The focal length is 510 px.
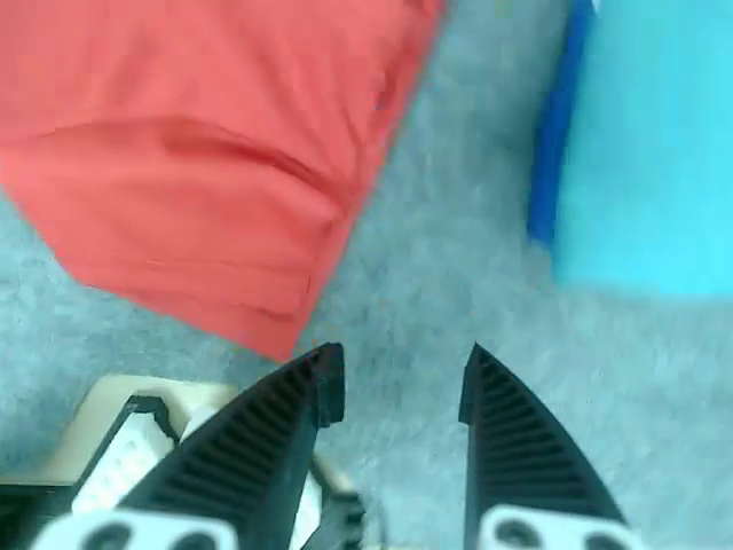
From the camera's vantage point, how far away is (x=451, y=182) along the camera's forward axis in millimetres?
215

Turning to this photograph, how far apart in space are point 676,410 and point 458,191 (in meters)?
0.15

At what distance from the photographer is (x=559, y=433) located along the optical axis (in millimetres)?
97

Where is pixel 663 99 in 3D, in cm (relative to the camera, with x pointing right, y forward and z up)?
(9.5, 17.5, 5.9)

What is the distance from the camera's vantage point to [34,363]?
227mm

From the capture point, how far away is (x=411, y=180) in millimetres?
214

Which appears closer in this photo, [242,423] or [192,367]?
[242,423]

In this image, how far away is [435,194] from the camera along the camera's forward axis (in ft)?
0.71

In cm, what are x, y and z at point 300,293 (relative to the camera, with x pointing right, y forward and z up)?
(-3.5, 22.3, -0.8)

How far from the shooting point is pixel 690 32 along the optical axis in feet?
0.56

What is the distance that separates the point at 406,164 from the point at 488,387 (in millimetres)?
123

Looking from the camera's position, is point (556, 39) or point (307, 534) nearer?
point (556, 39)

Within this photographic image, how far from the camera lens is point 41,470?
0.801 feet

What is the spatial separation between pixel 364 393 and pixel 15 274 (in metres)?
0.16

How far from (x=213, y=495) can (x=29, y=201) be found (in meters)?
0.18

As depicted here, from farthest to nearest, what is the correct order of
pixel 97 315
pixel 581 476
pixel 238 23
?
pixel 97 315 > pixel 238 23 > pixel 581 476

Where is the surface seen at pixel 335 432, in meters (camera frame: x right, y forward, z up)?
(-0.022, 0.247, -0.075)

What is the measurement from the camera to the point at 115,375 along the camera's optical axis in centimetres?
23.3

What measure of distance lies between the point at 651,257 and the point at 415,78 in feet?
0.36

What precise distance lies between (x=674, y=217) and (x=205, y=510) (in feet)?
0.55

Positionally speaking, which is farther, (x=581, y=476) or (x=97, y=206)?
(x=97, y=206)

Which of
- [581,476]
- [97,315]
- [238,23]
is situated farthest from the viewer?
[97,315]

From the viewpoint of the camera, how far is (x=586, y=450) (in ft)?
0.84
